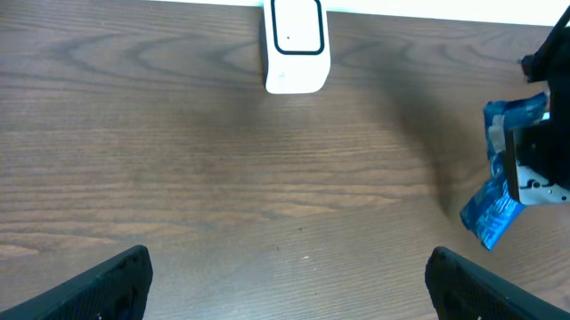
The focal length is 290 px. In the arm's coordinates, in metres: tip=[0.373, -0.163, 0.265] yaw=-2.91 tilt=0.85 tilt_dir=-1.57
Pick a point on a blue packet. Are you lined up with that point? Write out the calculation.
Blue packet: pixel (492, 210)
Going straight down, the gripper lands at: (226, 268)
Offset right in the image ≈ 0.284 m
Offset up in the image ≈ 0.064 m
Image right, in the arm's axes = (cos(yaw), sin(yaw)) = (cos(-2.91), sin(-2.91)) = (-0.973, -0.230)
Image up, in the arm's axes = (-sin(yaw), cos(yaw)) = (0.230, -0.973)
Move = offset right × image right + offset up × image up = 0.284 × (-0.973, -0.230) + 0.064 × (0.230, -0.973) = (-0.262, -0.128) m
Target = tip + move = (0.373, -0.163) + (-0.262, -0.128) = (0.111, -0.291) m
Distance to move = √((-0.262)² + (-0.128)²) = 0.292 m
Lined up (within 0.02 m)? 0.292 ≥ 0.02, so no
